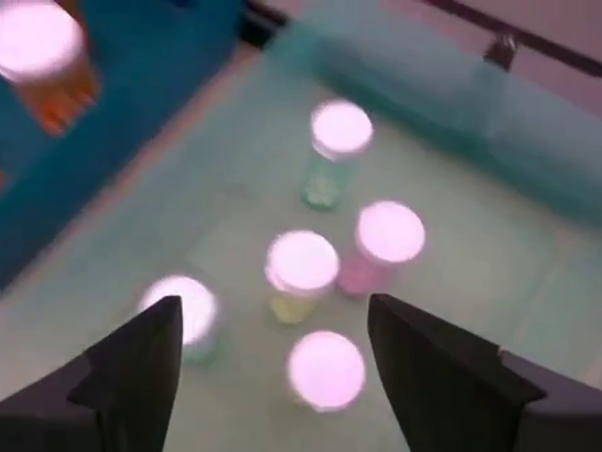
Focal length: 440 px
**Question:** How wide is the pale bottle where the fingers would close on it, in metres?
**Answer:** 0.028

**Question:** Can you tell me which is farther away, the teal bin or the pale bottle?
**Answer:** teal bin

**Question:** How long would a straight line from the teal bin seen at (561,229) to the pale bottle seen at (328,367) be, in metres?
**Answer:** 0.165

